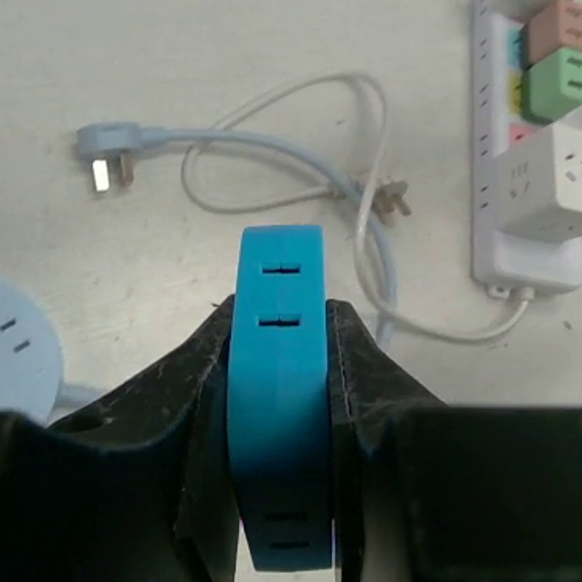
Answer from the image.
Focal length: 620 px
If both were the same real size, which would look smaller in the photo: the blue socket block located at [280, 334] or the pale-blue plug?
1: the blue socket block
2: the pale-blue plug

2

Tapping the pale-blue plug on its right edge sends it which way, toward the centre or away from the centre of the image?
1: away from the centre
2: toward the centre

1

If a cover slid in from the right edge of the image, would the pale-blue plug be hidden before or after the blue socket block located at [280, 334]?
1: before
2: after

2

